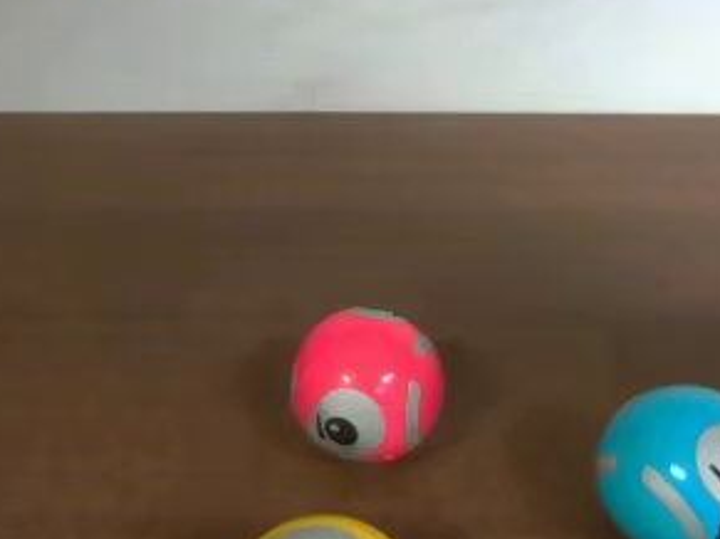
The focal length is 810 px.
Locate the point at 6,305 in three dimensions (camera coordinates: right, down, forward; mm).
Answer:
(-182, 18, 408)

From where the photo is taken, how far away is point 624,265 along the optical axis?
439 millimetres

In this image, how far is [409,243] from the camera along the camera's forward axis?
0.459 m

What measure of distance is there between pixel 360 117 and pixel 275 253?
0.197m

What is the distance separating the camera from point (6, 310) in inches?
15.99

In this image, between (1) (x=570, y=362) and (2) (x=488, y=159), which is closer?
(1) (x=570, y=362)

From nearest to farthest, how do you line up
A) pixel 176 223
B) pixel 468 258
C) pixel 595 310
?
pixel 595 310, pixel 468 258, pixel 176 223

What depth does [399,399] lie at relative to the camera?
292 millimetres

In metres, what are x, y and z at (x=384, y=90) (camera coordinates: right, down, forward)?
(0.018, -0.136, 0.609)

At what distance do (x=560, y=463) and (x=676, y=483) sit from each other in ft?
0.236

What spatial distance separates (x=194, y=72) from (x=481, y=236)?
272 mm

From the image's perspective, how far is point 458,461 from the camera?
0.322 m

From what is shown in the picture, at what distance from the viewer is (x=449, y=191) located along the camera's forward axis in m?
0.511

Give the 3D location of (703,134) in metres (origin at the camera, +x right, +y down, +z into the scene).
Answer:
(0.248, -0.097, 0.581)

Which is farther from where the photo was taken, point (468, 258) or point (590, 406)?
point (468, 258)

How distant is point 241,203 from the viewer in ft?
1.636

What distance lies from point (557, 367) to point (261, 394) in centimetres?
13.5

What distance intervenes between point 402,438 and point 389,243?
0.592 ft

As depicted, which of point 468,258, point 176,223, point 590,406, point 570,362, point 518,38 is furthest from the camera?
point 518,38

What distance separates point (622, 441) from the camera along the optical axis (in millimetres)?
271

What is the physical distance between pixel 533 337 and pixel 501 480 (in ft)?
0.307

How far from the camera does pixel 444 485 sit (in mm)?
311

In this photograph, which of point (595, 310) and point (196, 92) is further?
point (196, 92)
